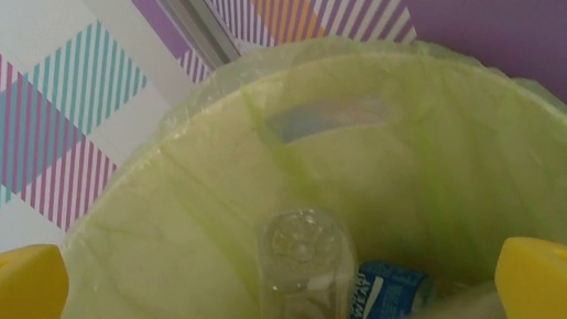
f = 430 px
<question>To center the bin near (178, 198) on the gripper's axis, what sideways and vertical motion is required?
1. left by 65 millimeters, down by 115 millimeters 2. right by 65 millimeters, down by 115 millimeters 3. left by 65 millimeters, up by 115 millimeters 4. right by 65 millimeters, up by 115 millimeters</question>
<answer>1</answer>
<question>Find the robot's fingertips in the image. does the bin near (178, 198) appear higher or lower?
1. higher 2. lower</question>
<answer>1</answer>
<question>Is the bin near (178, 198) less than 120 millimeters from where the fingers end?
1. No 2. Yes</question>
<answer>1</answer>
